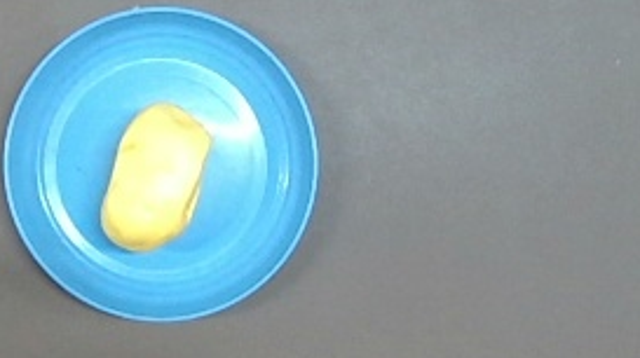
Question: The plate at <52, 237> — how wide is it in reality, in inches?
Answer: 7.9 inches.

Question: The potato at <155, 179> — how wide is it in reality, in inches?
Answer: 2.2 inches.

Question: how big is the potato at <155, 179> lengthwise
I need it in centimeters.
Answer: 9.3 centimeters.

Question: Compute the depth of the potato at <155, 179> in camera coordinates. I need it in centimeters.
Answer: 54.2 centimeters.

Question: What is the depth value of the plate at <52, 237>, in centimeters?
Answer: 58.7 centimeters.

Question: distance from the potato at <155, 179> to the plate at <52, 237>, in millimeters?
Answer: 89 millimeters.

